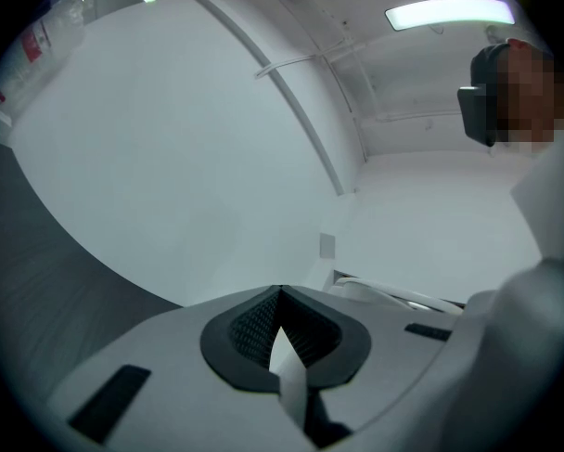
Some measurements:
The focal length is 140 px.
Where along the depth axis is the surface at (365,186), counting from the camera?
=> 143.9 cm.
I need the actual distance from the surface at (405,183) to the surface at (262,210), not the on-screen one.
=> 150.2 cm.
How far is it from the surface at (332,138) over to the surface at (305,99)?
=> 41.9 cm.
Work out which of the surface at (305,99) and the surface at (200,120) is closer to the camera.
=> The surface at (200,120).
